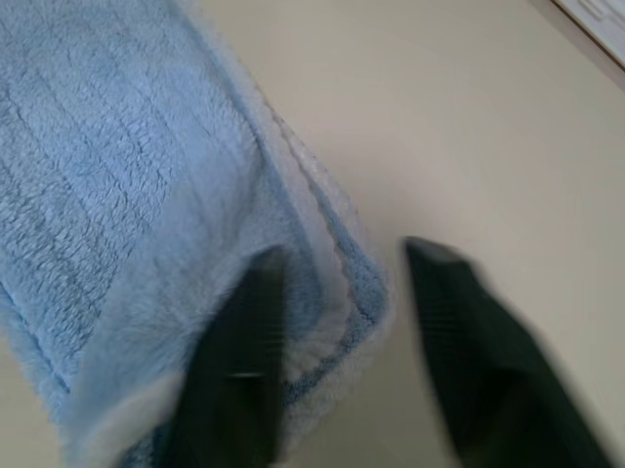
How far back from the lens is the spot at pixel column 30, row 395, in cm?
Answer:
It's 8.2 cm away.
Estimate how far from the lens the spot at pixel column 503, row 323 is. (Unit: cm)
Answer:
Maybe 6.7 cm.
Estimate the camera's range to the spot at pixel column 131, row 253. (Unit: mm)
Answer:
97 mm, roughly.
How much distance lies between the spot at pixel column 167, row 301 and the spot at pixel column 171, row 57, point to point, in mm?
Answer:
~79 mm
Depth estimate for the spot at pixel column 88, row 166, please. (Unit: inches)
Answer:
The spot at pixel column 88, row 166 sits about 4.1 in away.
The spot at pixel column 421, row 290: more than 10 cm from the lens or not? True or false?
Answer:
false
